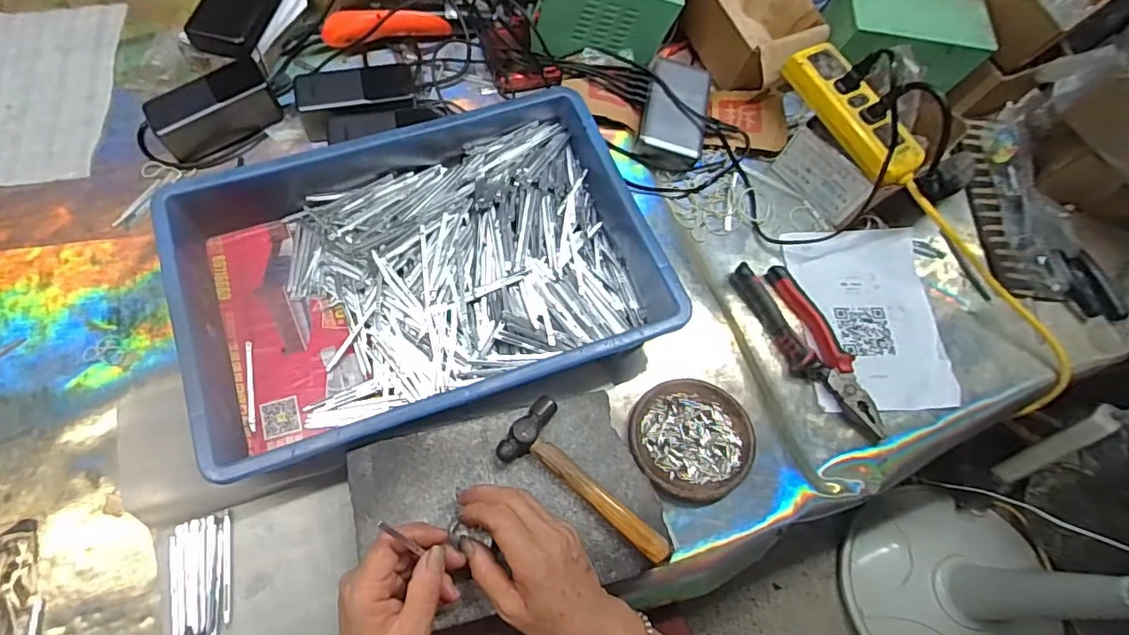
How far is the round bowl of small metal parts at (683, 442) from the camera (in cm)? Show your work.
Edges: (627, 439), (756, 439)
True span ≈ 12.6 cm
Span in the image = 756 − 627 = 129 px
Focal length ≈ 540 px
Distance = focal length × true span ÷ span in the image = 540 × 12.6 ÷ 129 = 52.7 cm
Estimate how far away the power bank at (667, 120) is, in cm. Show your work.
Edges: (686, 64), (663, 170)
True span ≈ 13.0 cm
Span in the image = √((686 − 663)² + (170 − 64)²) = 108 px
Distance = focal length × true span ÷ span in the image = 540 × 13.0 ÷ 108 = 65.0 cm
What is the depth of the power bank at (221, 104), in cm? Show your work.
Edges: (153, 134), (267, 81)
True span ≈ 13.9 cm
Span in the image = √((267 − 153)² + (134 − 81)²) = 126 px
Distance = focal length × true span ÷ span in the image = 540 × 13.9 ÷ 126 = 59.6 cm
